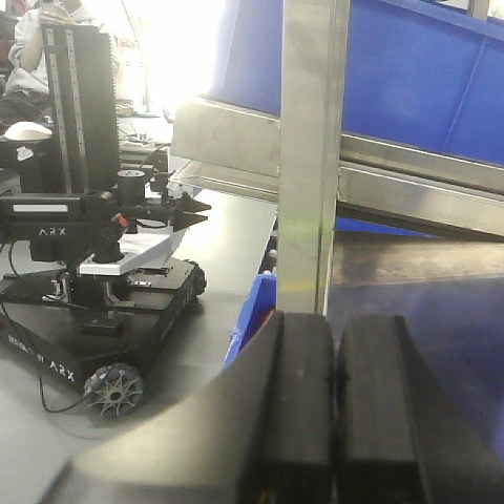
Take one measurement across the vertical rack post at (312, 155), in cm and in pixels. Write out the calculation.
Actual span ≈ 6.0 cm
Endpoints: (281, 154), (338, 157)
Span in the image = sqrt((338 - 281)^2 + (157 - 154)^2) = 57 px
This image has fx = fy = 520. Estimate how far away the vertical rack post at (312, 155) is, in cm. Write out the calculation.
Depth = focal length * actual span / span in the image = 520 * 6.0 / 57 = 54.7 cm
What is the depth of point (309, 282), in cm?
60.4
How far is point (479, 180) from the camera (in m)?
0.626
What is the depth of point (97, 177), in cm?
147.5
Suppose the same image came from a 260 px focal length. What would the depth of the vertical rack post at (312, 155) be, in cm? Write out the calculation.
Depth = focal length * actual span / span in the image = 260 * 6.0 / 57 = 27.4 cm
